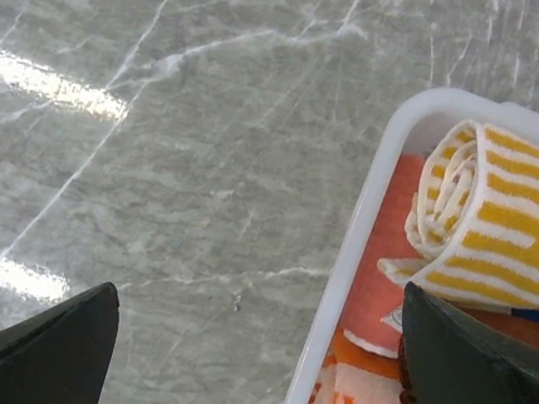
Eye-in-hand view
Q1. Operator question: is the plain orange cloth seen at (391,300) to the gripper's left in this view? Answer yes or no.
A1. No.

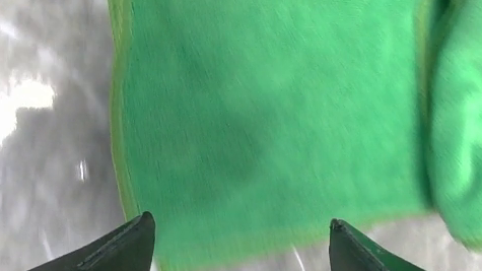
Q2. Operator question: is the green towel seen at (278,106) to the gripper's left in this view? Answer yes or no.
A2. No.

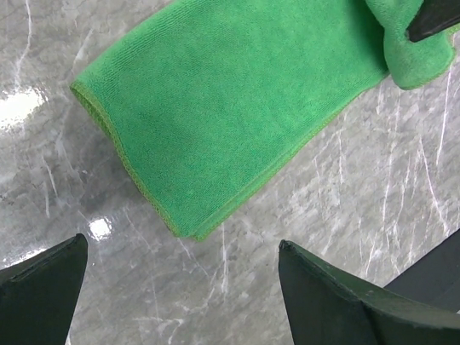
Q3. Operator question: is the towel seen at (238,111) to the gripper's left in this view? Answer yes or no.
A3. No.

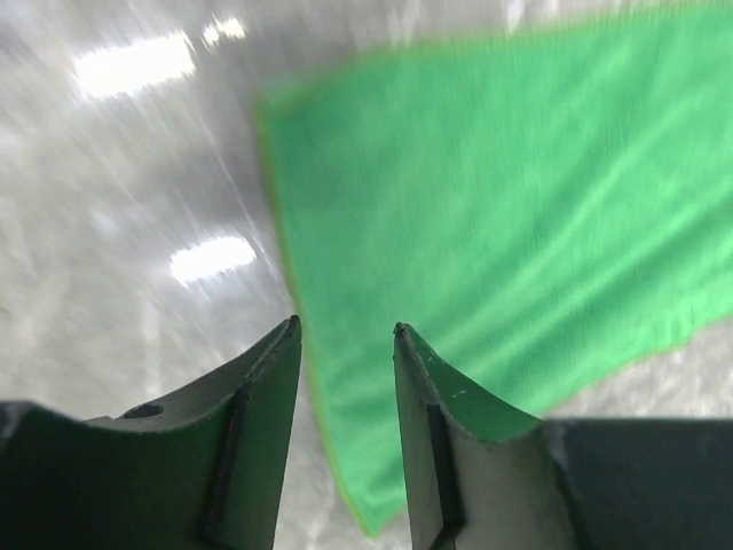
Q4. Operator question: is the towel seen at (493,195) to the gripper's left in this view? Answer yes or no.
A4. No.

